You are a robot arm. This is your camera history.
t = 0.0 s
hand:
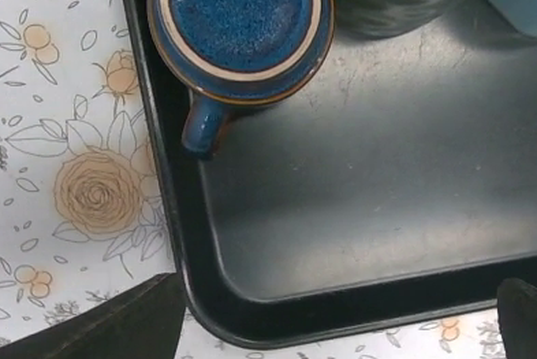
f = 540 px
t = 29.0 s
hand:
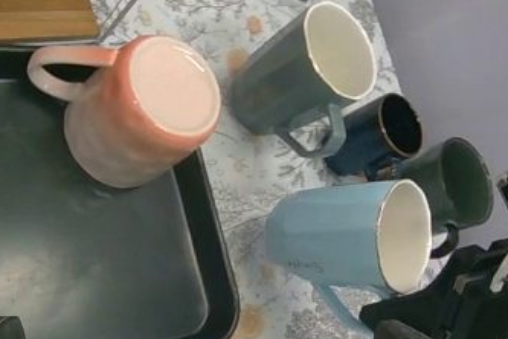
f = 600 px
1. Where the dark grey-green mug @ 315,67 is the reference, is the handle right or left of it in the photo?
Left
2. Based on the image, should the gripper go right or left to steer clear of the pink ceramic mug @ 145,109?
Right
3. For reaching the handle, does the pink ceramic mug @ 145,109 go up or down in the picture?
Up
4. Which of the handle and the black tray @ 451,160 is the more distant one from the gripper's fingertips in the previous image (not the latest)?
The black tray
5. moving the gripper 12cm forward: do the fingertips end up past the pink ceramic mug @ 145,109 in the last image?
No
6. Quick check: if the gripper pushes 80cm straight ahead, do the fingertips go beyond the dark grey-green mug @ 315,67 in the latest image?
Yes
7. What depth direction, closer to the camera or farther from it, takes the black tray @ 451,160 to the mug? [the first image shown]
Closer
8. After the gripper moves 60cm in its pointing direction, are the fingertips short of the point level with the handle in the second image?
No
